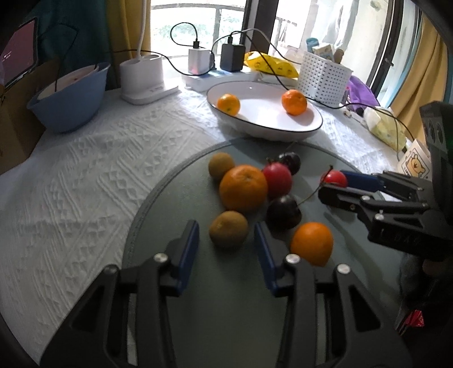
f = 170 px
Prompt: I want to know how far the round grey mat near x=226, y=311 is from the white textured cloth near x=85, y=184.
(A) 12 cm (B) 18 cm
Response: B

Prompt: I want to know how far the small brownish fruit near x=229, y=229 is from the red fruit near x=277, y=179.
(A) 9 cm (B) 21 cm (C) 14 cm (D) 6 cm
Response: D

Prompt: Set the gripper width for the small brownish fruit near x=229, y=229: how wide is it, in centimetres? A rough figure will do.
Response: 3 cm

Prompt: Which is nearer in depth, the white textured cloth or the small brownish fruit near x=229, y=229?
(A) the white textured cloth (B) the small brownish fruit
Response: B

Prompt: Could you check which is nearer to the camera, the red fruit near x=277, y=179 or the round grey mat?
(A) the round grey mat (B) the red fruit
Response: A

